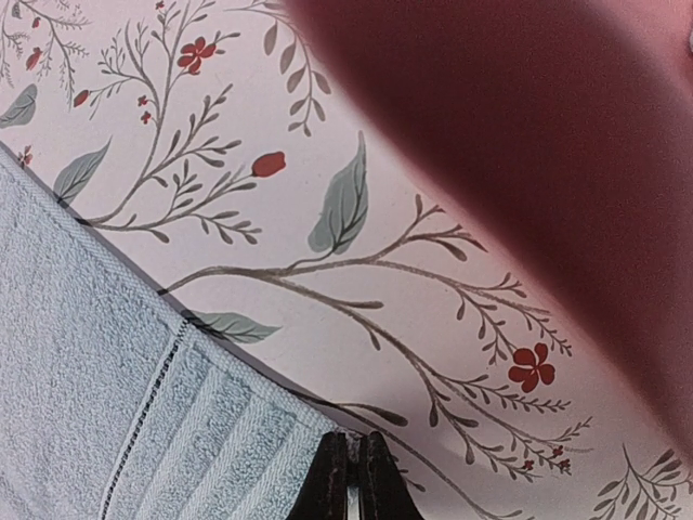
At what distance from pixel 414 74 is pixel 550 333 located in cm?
8.0

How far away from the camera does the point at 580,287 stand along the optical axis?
3.47 inches

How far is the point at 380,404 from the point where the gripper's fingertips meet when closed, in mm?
15

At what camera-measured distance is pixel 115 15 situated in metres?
0.101

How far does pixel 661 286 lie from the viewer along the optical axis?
8.4 centimetres

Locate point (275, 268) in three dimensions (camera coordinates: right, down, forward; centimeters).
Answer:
(-1.9, 0.3, 9.7)

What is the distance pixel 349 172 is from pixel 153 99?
2.73 inches

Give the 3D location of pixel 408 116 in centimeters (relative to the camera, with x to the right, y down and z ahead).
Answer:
(1.6, -3.7, 9.2)

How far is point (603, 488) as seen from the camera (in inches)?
3.47

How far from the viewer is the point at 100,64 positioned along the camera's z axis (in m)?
0.102

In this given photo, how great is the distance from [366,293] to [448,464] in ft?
0.186

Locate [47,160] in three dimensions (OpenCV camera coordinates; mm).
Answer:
(-115, -37, 105)

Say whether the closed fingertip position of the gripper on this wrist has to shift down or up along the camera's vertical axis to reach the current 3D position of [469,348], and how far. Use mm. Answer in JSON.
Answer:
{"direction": "up", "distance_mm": 28}

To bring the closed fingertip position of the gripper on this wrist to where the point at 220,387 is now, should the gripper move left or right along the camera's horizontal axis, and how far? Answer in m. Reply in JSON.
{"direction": "left", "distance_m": 0.039}

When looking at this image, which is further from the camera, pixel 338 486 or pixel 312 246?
pixel 312 246

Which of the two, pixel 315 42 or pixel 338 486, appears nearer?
pixel 338 486

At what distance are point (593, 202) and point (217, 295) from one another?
0.109 metres

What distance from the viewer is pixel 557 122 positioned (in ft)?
0.284

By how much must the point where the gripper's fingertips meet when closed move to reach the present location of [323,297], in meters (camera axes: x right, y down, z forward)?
(-0.008, -0.042, 0.002)

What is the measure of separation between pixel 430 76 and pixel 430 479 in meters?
0.115

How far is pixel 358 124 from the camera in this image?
94 millimetres

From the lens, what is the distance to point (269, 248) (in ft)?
0.318

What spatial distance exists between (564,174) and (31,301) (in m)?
0.188

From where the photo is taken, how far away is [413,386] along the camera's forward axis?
0.094m

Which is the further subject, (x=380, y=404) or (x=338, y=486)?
(x=380, y=404)
